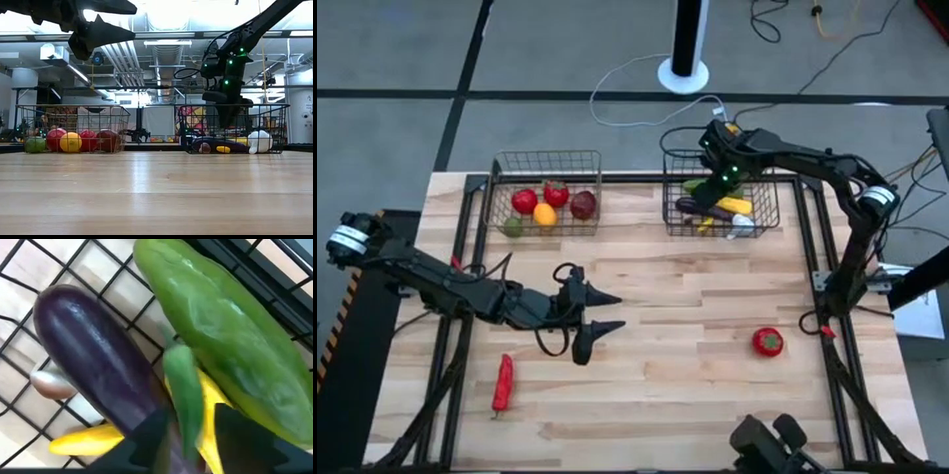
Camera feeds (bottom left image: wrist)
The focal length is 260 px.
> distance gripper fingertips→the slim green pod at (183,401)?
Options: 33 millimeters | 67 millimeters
33 millimeters
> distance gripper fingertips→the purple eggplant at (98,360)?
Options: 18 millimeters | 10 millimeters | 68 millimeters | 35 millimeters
68 millimeters
